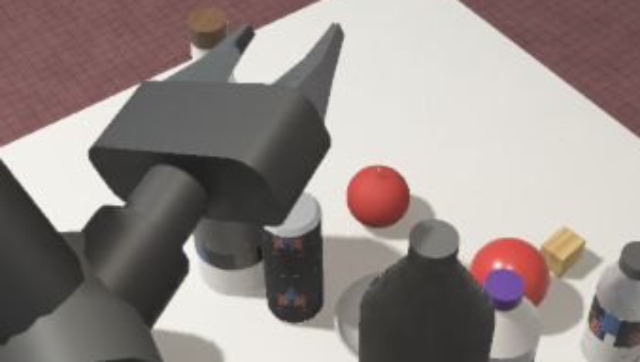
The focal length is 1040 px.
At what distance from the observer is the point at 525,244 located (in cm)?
92.7

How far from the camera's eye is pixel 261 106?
567 mm

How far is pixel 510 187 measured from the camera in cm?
106.2

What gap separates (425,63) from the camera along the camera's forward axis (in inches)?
46.95

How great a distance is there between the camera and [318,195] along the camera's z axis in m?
1.061

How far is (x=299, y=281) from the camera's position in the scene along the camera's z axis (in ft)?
2.967

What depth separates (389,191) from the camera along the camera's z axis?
0.991m

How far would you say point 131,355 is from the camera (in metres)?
0.489
